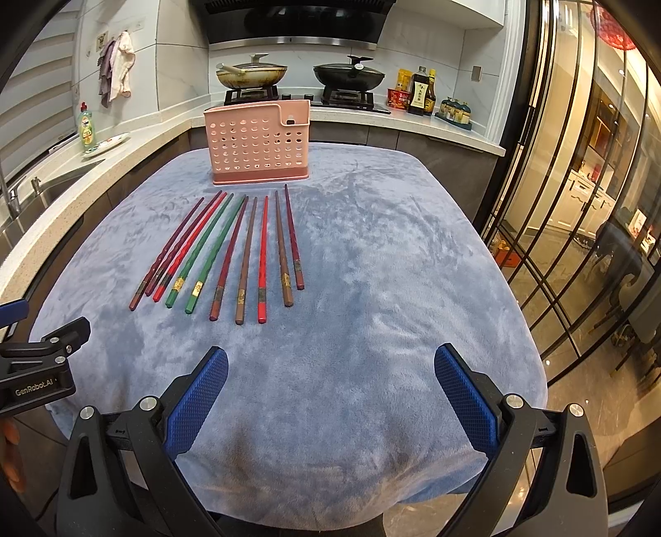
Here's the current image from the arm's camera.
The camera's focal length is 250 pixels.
Q: i need the depth for the spot at pixel (460, 231)
A rough figure will do.
A: 36 centimeters
Q: i need the depth for the spot at pixel (170, 284)
A rough figure will do.
A: 25 centimeters
Q: i need the depth for the spot at pixel (450, 202)
A rough figure will do.
A: 44 centimeters
Q: i need the depth for the spot at pixel (388, 172)
A rough figure will do.
A: 50 centimeters
Q: i need the depth for the spot at pixel (184, 438)
A rough figure will do.
A: 6 centimeters
Q: i need the depth for the spot at pixel (168, 404)
A rough figure will do.
A: 7 centimeters
